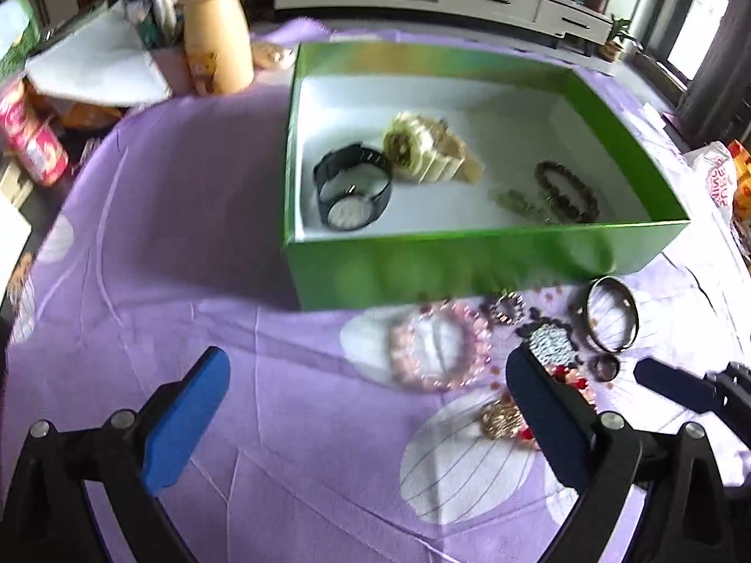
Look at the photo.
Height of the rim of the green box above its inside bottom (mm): 70
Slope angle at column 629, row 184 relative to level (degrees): 89
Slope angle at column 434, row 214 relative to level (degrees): 1
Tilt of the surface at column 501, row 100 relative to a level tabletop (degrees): 87
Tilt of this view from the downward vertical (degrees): 28
